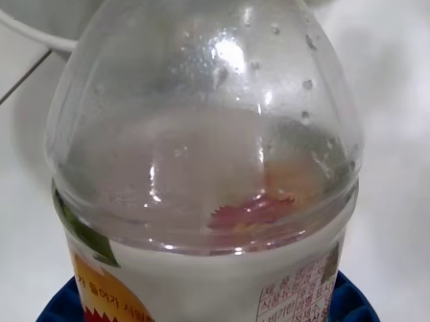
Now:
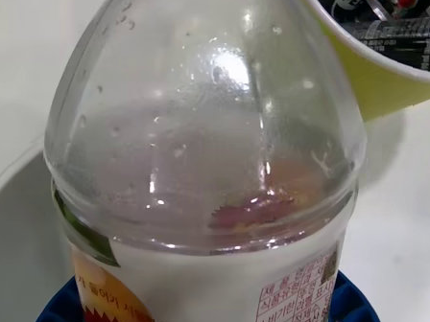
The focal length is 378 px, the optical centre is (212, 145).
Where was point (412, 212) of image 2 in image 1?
[382, 19]
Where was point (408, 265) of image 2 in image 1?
[377, 65]
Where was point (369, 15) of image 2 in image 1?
out of view
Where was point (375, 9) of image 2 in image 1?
out of view
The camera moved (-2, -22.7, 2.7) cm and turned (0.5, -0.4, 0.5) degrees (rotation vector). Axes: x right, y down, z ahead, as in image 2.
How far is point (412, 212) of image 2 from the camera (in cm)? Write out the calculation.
Match in image 1: (382, 19)
Lens distortion: small
Corrected for the turn = (382, 19) rotated by (-0.5, 0.4, -0.5) degrees = (384, 21)
Disparity in y = 21 - 212 = -191 px
Pixels from centre = 21 - 145 = -124 px
Depth = (focal length × move down - pixels from centre × move ahead) / disparity = (378 × (-22.7) - (-124) × 2.7) / (-191) = (-8580.6 - (-334.8)) / (-191) = -8245.8 / (-191) = 43.2 cm
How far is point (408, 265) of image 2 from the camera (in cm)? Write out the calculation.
Match in image 1: (377, 65)
Lens distortion: small
Corrected for the turn = (377, 65) rotated by (-0.5, 0.4, -0.5) degrees = (379, 67)
Disparity in y = 67 - 265 = -198 px
Pixels from centre = 67 - 145 = -78 px
Depth = (focal length × move down - pixels from centre × move ahead) / disparity = (378 × (-22.7) - (-78) × 2.7) / (-198) = (-8580.6 - (-210.6)) / (-198) = -8370 / (-198) = 42.3 cm
